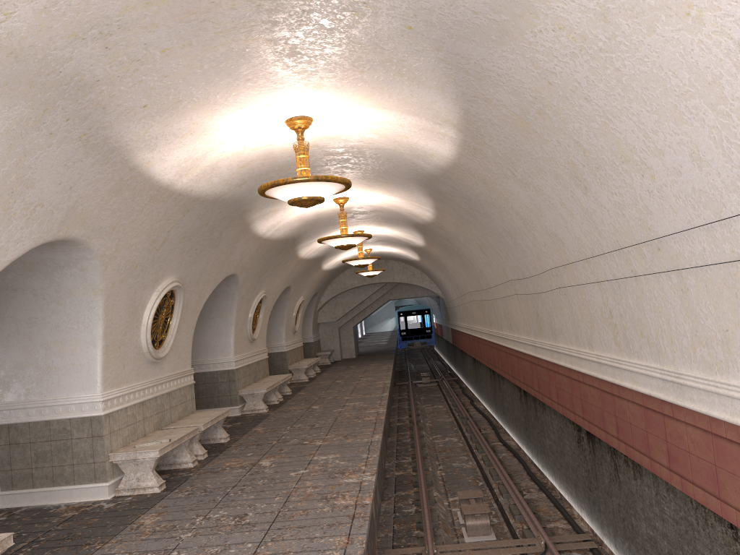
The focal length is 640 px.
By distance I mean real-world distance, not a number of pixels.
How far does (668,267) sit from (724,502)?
1.58m

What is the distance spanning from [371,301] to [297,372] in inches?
339

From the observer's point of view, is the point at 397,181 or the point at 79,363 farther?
the point at 397,181

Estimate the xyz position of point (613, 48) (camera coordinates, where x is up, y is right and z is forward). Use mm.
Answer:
(1189, 1264, 3320)

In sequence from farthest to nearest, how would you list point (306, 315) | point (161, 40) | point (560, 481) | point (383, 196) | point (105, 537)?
point (306, 315)
point (383, 196)
point (560, 481)
point (105, 537)
point (161, 40)

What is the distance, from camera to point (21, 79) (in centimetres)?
417

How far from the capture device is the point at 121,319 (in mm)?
7960

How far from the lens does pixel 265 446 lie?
9729 mm

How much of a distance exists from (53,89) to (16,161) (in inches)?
27.9

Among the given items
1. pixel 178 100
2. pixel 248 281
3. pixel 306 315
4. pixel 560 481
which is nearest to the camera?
pixel 178 100

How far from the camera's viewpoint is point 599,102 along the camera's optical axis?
3901 millimetres

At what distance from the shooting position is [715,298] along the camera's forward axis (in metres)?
3.90

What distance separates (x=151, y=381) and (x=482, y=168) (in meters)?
5.46

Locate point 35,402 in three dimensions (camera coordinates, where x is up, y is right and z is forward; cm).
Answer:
(-147, -395, 757)

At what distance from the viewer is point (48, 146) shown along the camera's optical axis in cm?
496

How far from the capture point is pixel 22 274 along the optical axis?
701cm

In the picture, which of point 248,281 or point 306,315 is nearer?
point 248,281

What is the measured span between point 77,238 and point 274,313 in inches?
520

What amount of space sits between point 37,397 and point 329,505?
3831 millimetres

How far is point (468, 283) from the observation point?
1577 cm

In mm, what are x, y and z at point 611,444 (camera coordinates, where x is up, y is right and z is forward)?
(-1682, 2434, 6473)

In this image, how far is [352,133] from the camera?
295 inches
